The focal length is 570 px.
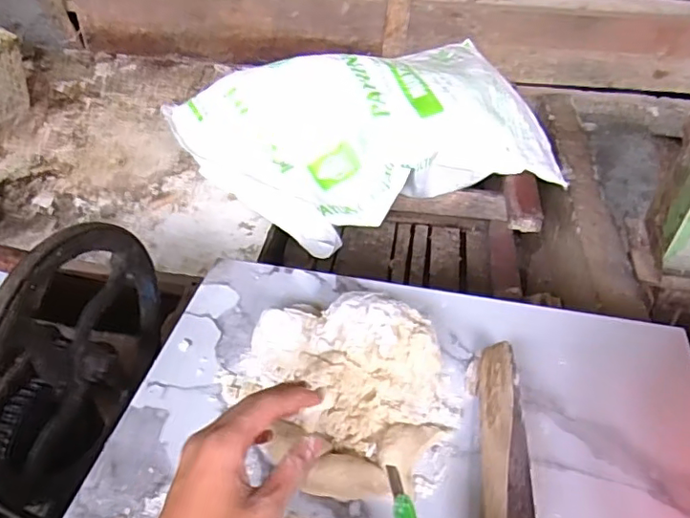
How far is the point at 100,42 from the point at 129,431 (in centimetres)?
135.0

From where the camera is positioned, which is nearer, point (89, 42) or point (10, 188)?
point (10, 188)

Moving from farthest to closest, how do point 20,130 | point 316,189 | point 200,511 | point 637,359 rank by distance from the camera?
point 20,130 > point 316,189 > point 637,359 > point 200,511

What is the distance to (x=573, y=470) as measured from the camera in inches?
17.80

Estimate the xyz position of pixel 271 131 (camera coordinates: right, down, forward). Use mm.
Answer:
(-133, -232, 1032)

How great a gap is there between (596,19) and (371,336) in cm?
129.4

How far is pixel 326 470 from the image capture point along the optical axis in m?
0.44

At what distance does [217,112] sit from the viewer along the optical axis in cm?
103.9

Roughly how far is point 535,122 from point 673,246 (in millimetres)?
387

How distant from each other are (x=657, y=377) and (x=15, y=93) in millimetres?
1335

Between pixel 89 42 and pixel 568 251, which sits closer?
pixel 568 251

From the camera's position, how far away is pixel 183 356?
1.747 feet

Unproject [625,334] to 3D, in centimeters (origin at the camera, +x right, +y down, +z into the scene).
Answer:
(27.7, 7.4, 56.0)

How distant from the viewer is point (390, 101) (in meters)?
0.99

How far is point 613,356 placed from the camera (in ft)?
1.77

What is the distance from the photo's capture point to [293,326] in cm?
51.5

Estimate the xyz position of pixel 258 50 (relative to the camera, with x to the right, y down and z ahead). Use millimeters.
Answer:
(-230, -555, 1505)

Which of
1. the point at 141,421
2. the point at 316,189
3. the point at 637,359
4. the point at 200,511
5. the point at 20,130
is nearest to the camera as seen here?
the point at 200,511

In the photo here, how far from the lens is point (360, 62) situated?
1039 mm

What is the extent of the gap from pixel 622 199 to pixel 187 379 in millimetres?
1511

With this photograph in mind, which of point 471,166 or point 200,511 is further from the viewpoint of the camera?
point 471,166

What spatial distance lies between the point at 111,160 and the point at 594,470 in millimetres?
1036

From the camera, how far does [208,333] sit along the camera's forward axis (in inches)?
21.82
